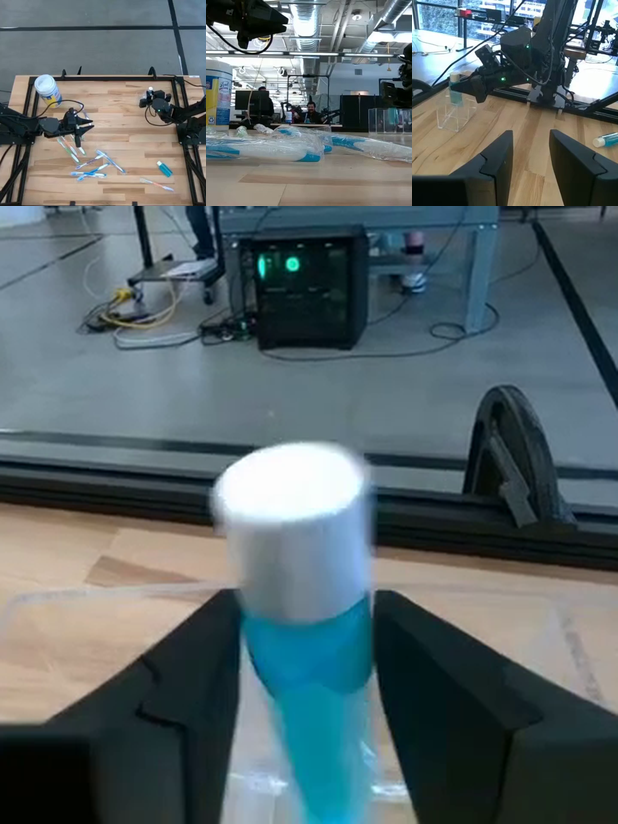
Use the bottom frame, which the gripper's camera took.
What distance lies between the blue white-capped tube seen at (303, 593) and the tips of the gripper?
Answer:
0.021 m.
